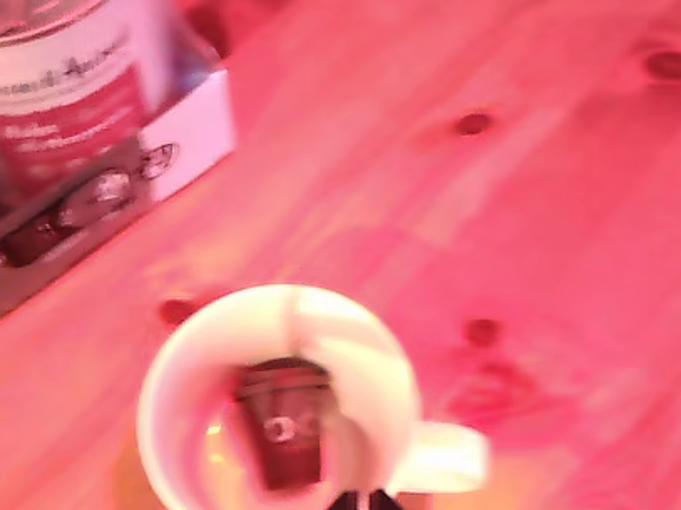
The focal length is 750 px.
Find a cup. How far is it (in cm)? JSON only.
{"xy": [213, 474], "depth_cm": 28.7}
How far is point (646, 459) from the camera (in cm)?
31.0
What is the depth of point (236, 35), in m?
0.366
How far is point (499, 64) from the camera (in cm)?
37.2
